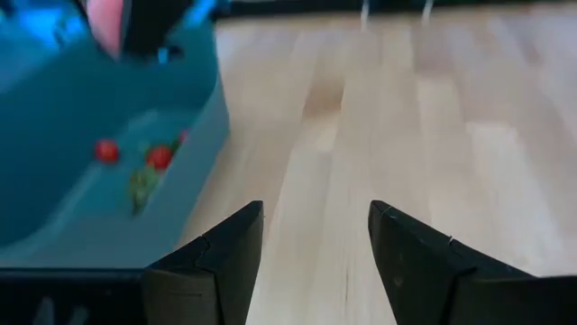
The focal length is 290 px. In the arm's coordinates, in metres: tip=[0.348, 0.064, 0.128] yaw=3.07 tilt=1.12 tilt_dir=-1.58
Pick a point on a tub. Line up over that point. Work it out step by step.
Tub: pixel (54, 100)
Spot straight below the gripper: below the image
Offset right in the image: about -0.276 m
Offset up in the image: about 0.207 m
Image right, in the arm's axes = (cos(yaw), sin(yaw)) = (cos(3.07), sin(3.07)) = (-0.997, 0.072)
Image up, in the arm's axes = (-sin(yaw), cos(yaw)) = (-0.072, -0.997)
Move = offset right * image right + offset up * image up = -0.276 * (-0.997, 0.072) + 0.207 * (-0.072, -0.997) = (0.260, -0.226) m
Goal = tip + move = (0.348, 0.064) + (0.260, -0.226) = (0.608, -0.162) m
Distance to move = sqrt(0.260^2 + (-0.226)^2) = 0.344 m
Lined up before the move (within 0.02 m)? 0.344 >= 0.02, so no
